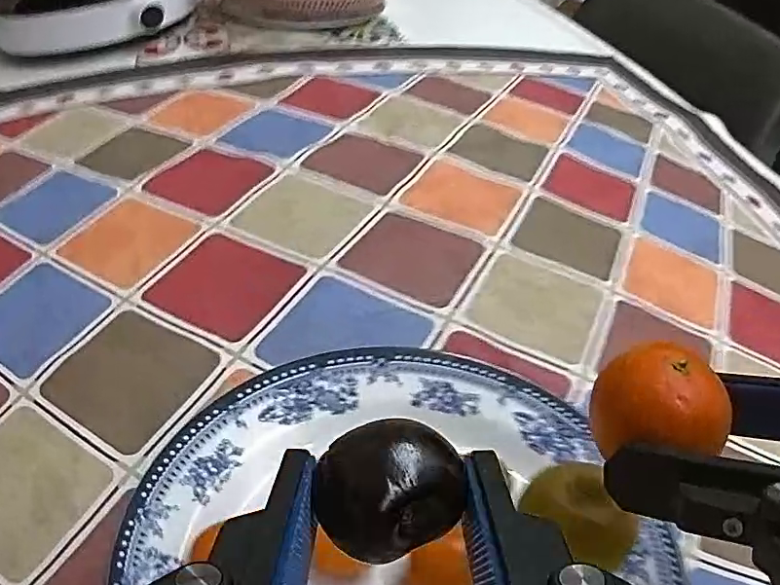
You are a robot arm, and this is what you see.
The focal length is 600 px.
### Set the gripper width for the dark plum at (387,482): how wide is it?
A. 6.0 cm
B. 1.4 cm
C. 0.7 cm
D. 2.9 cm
D. 2.9 cm

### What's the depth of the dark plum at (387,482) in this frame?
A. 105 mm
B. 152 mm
A. 105 mm

